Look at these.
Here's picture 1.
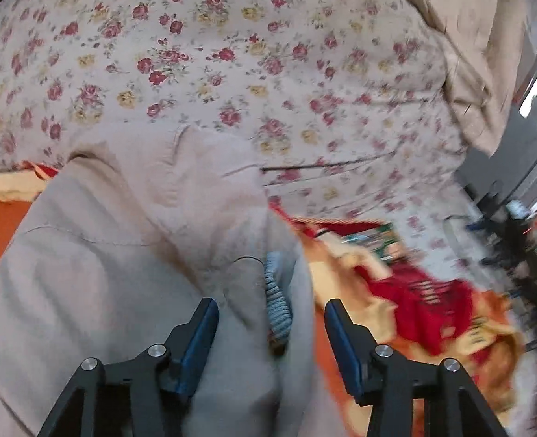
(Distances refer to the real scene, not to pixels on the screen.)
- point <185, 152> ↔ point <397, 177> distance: 40.7 cm
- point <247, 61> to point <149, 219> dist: 28.7 cm
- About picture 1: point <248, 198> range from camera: 15.7 cm
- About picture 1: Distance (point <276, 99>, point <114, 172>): 25.4 cm
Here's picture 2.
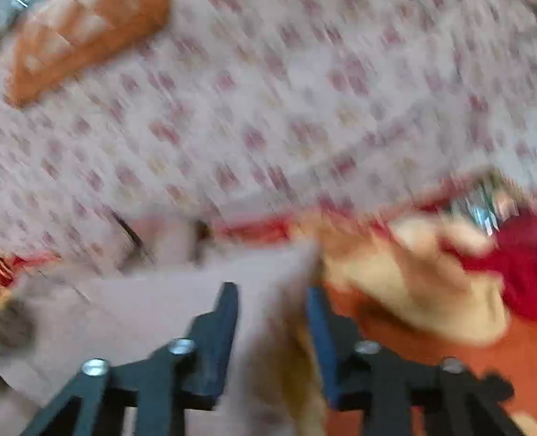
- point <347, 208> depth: 36.0 cm
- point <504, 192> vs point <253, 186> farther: Point <253, 186>
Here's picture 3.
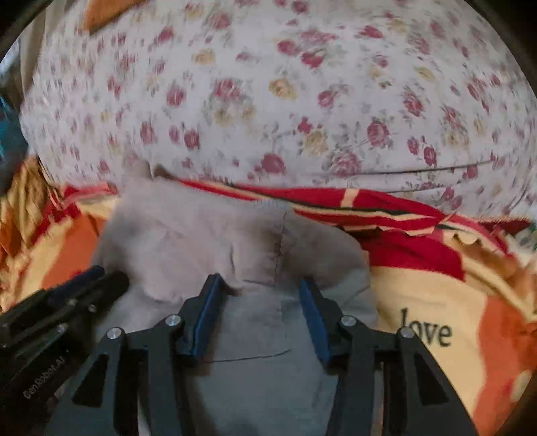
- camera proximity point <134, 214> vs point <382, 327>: Point <382, 327>
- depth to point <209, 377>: 6.6 cm
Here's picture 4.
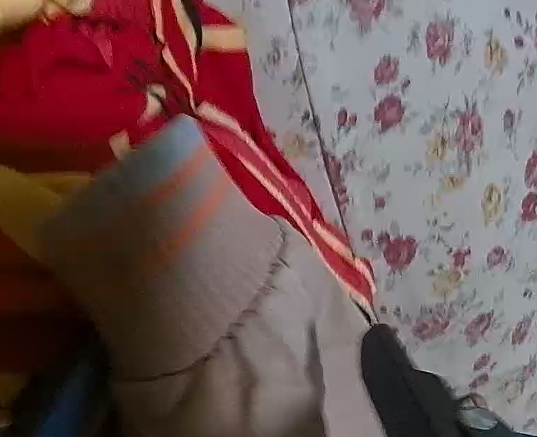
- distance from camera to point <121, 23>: 16.7 cm
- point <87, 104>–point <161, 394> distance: 10.6 cm
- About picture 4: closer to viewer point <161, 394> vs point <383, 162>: Point <161, 394>
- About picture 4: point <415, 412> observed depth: 8.0 cm
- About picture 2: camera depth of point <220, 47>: 36.3 cm
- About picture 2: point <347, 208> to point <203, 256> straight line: 18.7 cm
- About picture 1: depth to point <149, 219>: 13.9 cm
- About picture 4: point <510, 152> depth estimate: 28.7 cm
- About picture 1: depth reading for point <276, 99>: 32.1 cm
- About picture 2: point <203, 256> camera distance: 31.8 cm
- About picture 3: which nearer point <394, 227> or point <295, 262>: Point <295, 262>
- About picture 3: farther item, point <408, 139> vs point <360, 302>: Point <408, 139>
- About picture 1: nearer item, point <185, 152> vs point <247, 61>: Point <185, 152>
